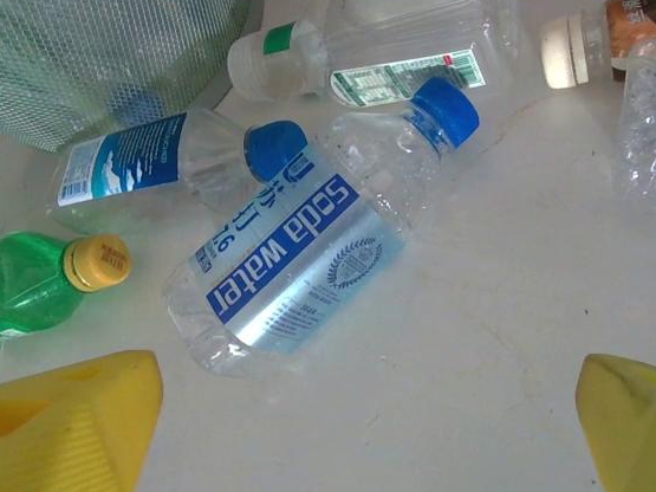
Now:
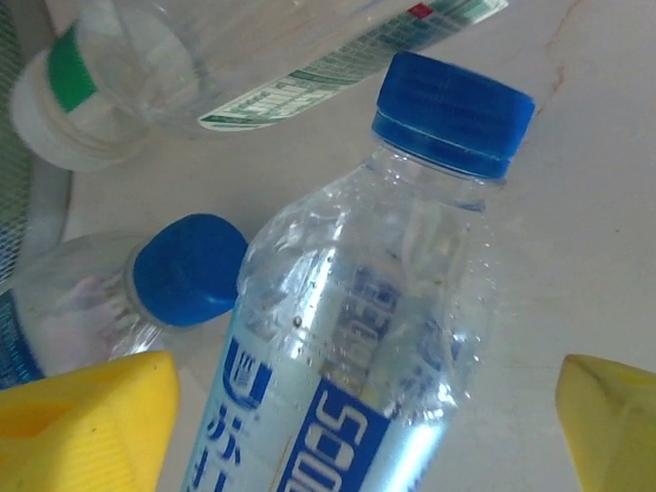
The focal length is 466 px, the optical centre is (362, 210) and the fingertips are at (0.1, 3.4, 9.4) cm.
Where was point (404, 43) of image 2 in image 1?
[437, 77]
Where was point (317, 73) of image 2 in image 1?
[394, 74]
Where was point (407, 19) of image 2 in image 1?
[441, 62]
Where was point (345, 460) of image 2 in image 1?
[328, 210]
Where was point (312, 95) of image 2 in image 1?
[386, 90]
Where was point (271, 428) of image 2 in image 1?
[298, 191]
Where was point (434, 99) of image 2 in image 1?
[442, 93]
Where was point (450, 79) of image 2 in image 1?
[451, 89]
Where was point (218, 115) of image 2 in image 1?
[342, 75]
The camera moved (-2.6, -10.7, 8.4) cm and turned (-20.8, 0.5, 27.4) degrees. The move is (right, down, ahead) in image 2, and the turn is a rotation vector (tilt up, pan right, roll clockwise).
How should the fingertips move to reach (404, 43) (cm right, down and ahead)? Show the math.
Same point in image 1: (437, 77)
Lens distortion: small
Without the rotation = (437, 77) rotated by (20.8, -0.5, -27.4) degrees = (318, -156)
Parallax in y = -156 - 43 = -199 px
Pixels from centre = -156 - 210 = -366 px
Depth = (focal length · move down - pixels from centre · move ahead) / parallax = (466 · (-10.7) - (-366) · 8.4) / (-199) = (-4986.2 - (-3074.4)) / (-199) = -1911.8 / (-199) = 9.6 cm
Right of the camera = (x - centre x) · depth / focal length = (404 - 362) · 9.6 / 466 = 0.9 cm
Down from the camera = (y - centre y) · depth / focal length = (43 - 210) · 9.6 / 466 = -3.4 cm
Offset = (right, down, depth) - fingertips = (0.9, -3.4, 9.6) - (0.1, 3.4, 9.4) = (0.8, -6.8, 0.2) cm
Between the fingers? no
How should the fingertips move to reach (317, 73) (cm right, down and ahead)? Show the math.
Same point in image 1: (394, 74)
Lens distortion: small
Without the rotation = (394, 74) rotated by (20.8, -0.5, -27.4) degrees = (271, -133)
Parallax in y = -133 - 73 = -206 px
Pixels from centre = -133 - 210 = -343 px
Depth = (focal length · move down - pixels from centre · move ahead) / parallax = (466 · (-10.7) - (-343) · 8.4) / (-206) = (-4986.2 - (-2881.2)) / (-206) = -2105 / (-206) = 10.2 cm
Right of the camera = (x - centre x) · depth / focal length = (317 - 362) · 10.2 / 466 = -1.0 cm
Down from the camera = (y - centre y) · depth / focal length = (73 - 210) · 10.2 / 466 = -3.0 cm
Offset = (right, down, depth) - fingertips = (-1.0, -3.0, 10.2) - (0.1, 3.4, 9.4) = (-1.1, -6.4, 0.8) cm
Between the fingers? no
